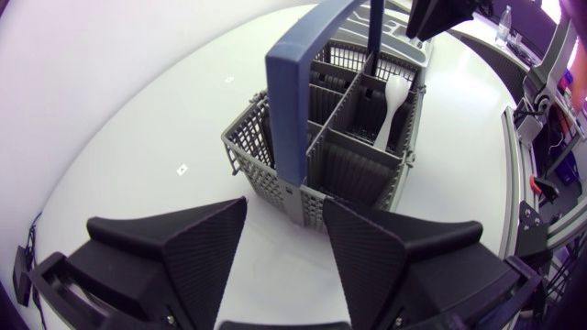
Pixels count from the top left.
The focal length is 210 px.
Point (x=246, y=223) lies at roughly 245 mm from the camera.
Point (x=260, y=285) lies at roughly 197 mm from the camera.
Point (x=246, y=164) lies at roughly 195 mm from the camera.
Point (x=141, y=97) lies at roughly 462 mm from the camera.
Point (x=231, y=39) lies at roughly 585 mm from the camera.
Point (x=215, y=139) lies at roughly 333 mm from the camera.
